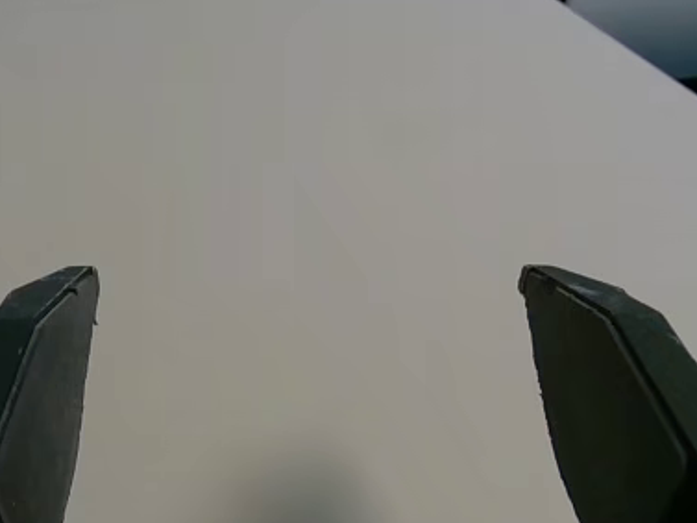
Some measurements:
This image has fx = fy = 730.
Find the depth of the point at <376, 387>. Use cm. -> 19.6 cm
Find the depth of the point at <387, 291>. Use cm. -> 22.8 cm
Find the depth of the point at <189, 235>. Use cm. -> 23.6 cm
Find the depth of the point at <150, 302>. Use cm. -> 21.0 cm
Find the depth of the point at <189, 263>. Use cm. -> 22.5 cm
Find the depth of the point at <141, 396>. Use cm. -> 18.3 cm
